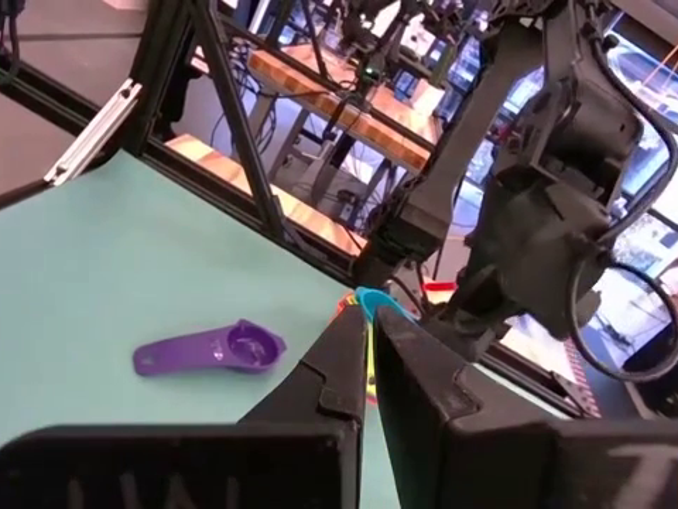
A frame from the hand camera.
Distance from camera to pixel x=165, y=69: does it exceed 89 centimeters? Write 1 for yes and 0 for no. 0
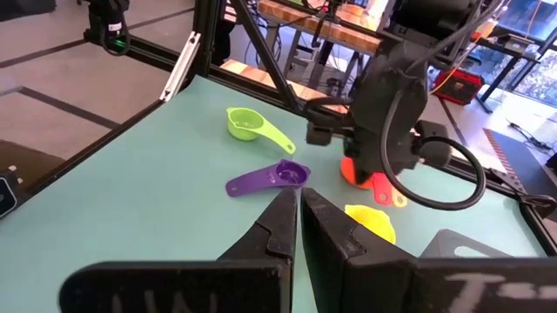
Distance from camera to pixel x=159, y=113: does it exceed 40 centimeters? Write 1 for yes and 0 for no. 1
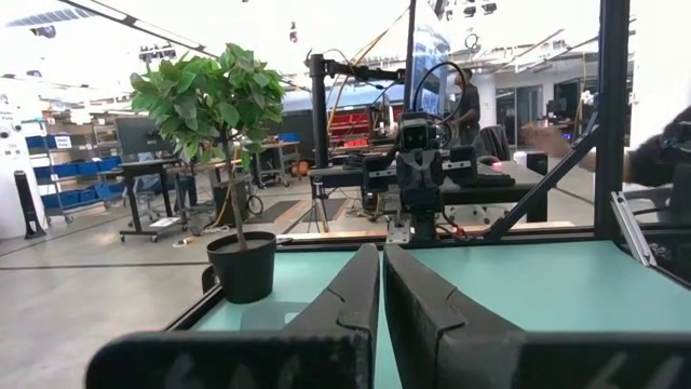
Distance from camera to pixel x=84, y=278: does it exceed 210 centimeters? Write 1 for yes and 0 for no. 1
